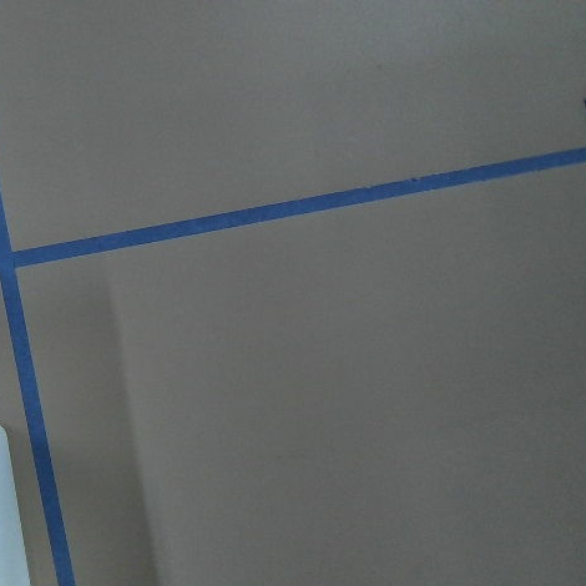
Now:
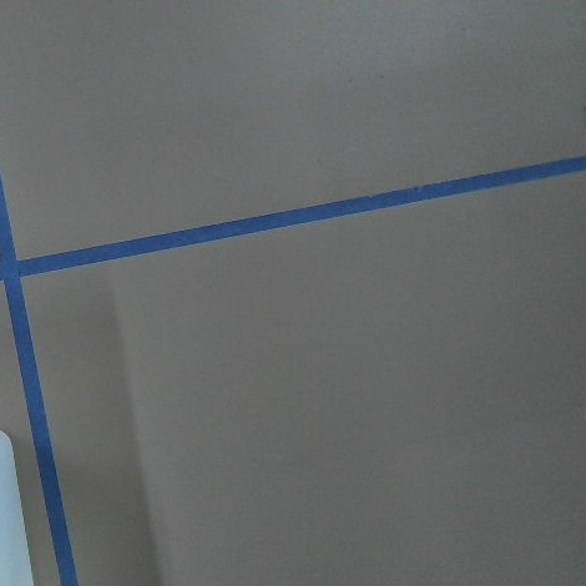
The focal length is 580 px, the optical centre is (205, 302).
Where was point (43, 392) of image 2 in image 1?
[38, 384]
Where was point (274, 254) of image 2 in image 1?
[272, 246]
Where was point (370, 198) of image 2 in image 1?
[369, 190]
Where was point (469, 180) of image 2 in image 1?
[468, 171]
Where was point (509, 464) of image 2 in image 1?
[507, 457]
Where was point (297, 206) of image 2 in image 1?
[295, 197]
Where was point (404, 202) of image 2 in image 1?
[402, 194]
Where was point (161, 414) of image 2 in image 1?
[157, 406]
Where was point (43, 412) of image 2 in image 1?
[38, 404]
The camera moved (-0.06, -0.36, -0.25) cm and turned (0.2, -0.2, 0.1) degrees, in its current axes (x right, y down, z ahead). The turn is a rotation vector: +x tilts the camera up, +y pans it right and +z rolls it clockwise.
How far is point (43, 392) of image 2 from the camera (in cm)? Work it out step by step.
Same point in image 1: (38, 384)
Lens distortion: small
Corrected for the turn = (38, 384) rotated by (-0.2, 0.2, -0.1) degrees = (40, 386)
Shift in y = 386 - 392 = -6 px, too small to triangulate
Depth by eye ≈ 35.7 cm
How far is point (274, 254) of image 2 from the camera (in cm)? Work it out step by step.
Same point in image 1: (272, 246)
Lens distortion: small
Corrected for the turn = (272, 246) rotated by (-0.2, 0.2, -0.1) degrees = (274, 248)
Shift in y = 248 - 254 = -6 px, too small to triangulate
Depth by eye ≈ 37.2 cm
